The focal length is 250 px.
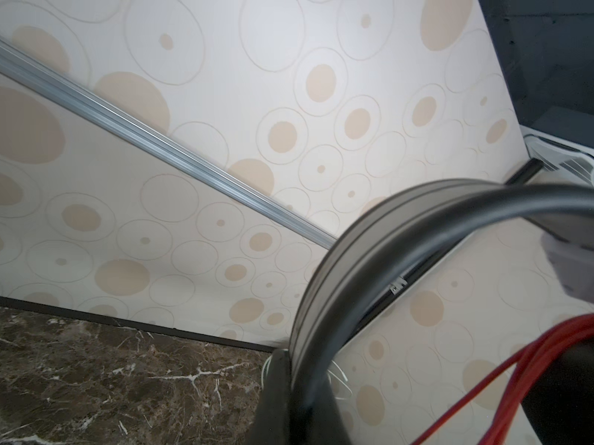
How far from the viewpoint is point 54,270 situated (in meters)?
0.497

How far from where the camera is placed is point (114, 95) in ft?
1.224

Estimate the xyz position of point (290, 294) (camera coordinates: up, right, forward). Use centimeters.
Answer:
(-20.6, -2.1, 76.5)

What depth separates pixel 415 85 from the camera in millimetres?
505

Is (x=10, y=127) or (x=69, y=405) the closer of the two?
(x=10, y=127)

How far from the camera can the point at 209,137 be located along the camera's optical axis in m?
0.448

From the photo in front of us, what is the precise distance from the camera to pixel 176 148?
41.4cm

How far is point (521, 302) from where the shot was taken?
25.76 inches

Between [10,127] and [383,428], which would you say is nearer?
[10,127]

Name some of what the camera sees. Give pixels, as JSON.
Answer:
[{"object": "headband", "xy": [345, 269]}]

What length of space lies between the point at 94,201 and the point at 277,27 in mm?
425

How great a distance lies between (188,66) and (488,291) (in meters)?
0.883

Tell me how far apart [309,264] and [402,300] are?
1.295 feet

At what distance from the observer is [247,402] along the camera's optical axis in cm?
64.9

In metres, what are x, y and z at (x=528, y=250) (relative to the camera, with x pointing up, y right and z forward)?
(-0.070, 0.629, 0.685)

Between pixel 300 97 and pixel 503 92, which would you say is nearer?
pixel 300 97

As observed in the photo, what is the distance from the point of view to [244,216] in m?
0.564

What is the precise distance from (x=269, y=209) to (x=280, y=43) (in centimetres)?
27.7
